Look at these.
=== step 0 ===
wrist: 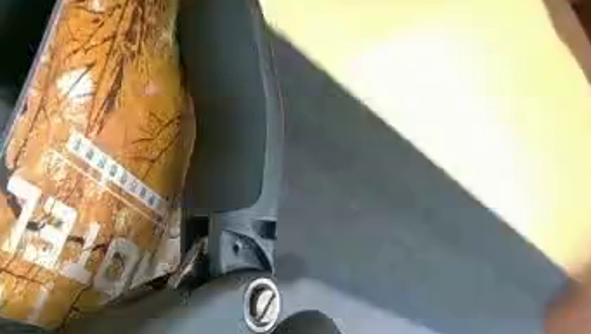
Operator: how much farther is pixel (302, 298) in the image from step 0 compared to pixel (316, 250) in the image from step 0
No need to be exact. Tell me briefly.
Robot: That's about 0.4 meters.
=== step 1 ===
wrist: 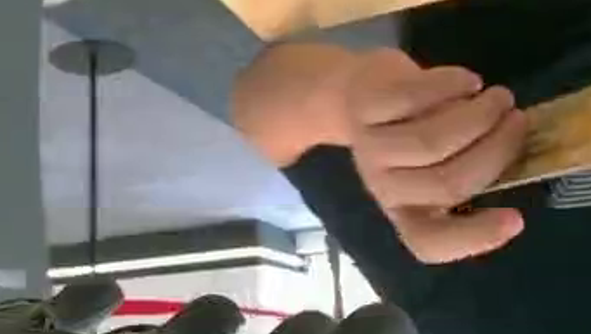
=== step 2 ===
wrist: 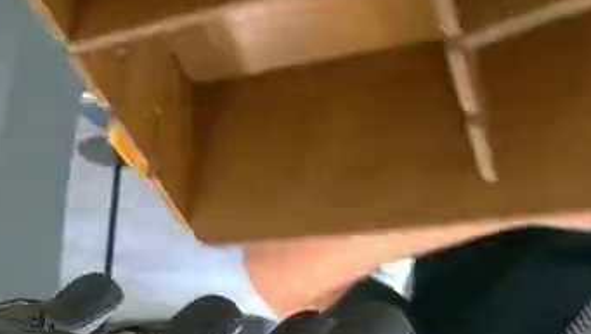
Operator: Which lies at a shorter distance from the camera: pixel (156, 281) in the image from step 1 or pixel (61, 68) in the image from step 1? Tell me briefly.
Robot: That would be pixel (61, 68) in the image from step 1.
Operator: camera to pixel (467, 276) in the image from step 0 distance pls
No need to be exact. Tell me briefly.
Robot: 2.8 meters.
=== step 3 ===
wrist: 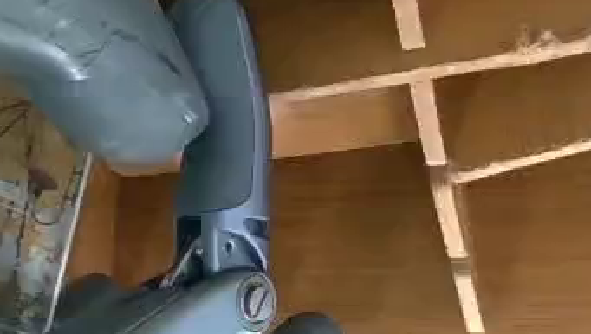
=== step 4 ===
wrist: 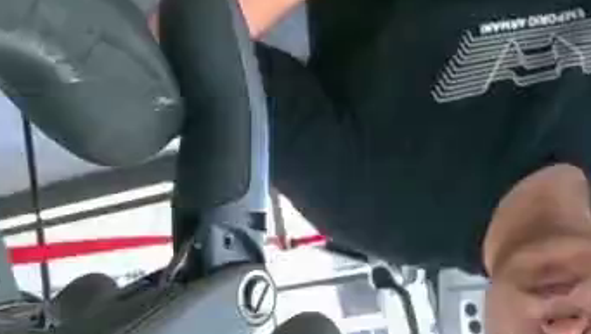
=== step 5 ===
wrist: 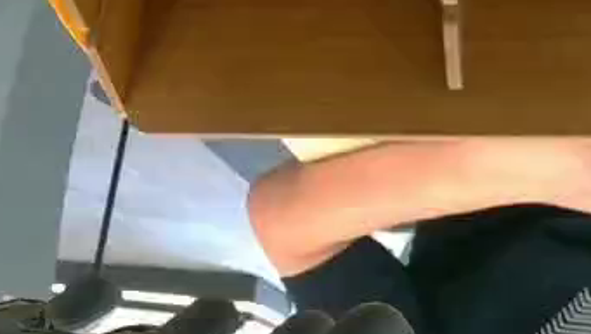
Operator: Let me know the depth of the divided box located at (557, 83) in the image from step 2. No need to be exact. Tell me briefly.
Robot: That's 0.2 meters.
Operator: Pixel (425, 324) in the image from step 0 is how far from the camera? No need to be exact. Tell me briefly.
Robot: Roughly 3.2 meters from the viewpoint.
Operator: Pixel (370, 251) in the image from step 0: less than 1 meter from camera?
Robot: No.
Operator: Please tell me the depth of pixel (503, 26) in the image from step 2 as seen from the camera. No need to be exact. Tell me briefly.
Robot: 0.2 meters.
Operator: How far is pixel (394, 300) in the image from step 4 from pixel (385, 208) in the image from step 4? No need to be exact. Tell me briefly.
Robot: Roughly 1.4 meters.
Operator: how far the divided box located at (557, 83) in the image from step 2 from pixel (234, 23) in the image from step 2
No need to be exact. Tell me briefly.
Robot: Estimated: 0.1 meters.
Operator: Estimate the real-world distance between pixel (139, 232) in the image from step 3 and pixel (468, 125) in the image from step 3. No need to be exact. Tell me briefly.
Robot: About 0.1 meters apart.
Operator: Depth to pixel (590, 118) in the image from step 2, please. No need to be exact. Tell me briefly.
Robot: The camera is 0.2 meters from pixel (590, 118) in the image from step 2.
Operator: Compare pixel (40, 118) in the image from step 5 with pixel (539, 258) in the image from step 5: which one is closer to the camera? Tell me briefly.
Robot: That would be pixel (539, 258) in the image from step 5.
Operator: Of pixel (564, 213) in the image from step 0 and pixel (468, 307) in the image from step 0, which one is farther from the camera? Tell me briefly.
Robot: Pixel (468, 307) in the image from step 0 is deeper.
